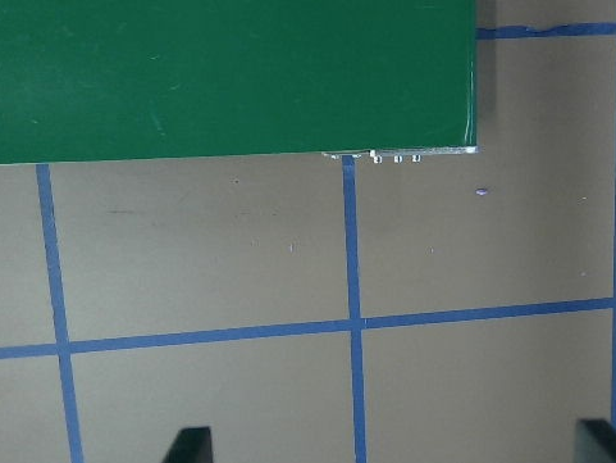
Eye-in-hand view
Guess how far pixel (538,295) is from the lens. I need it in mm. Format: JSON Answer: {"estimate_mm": 516}
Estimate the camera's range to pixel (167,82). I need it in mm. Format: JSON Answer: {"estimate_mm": 408}
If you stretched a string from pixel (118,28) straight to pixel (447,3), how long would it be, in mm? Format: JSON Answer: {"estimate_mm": 225}
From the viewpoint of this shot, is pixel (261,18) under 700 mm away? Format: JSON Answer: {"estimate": true}
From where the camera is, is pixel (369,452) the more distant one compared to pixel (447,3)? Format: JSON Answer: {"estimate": true}
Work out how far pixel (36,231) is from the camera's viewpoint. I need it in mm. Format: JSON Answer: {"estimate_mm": 493}
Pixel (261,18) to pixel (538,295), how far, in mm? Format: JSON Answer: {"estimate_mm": 331}
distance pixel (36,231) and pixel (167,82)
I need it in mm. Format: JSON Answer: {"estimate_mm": 180}
